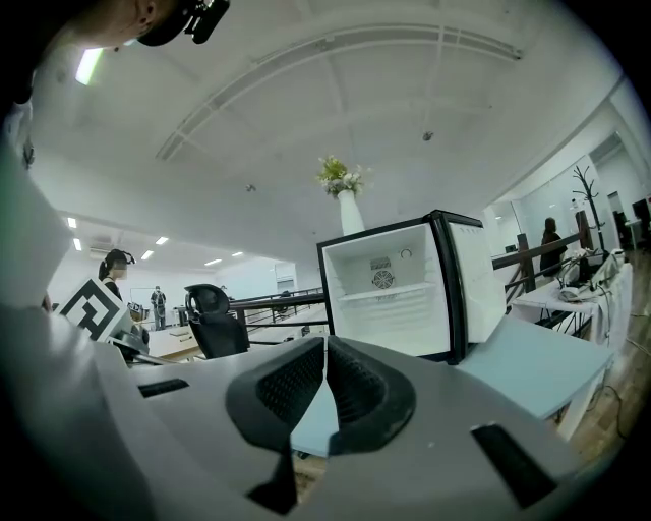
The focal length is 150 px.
Give a pixel on the office chair, and its distance along the optical axis in cm.
Answer: column 216, row 315, 54 cm
How far does the vase lie from the point of view of this shot? I need it in cm. Round it. Reply in plain English.
Answer: Approximately 61 cm.
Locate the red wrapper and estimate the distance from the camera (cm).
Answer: I don't see the red wrapper anywhere in the frame.
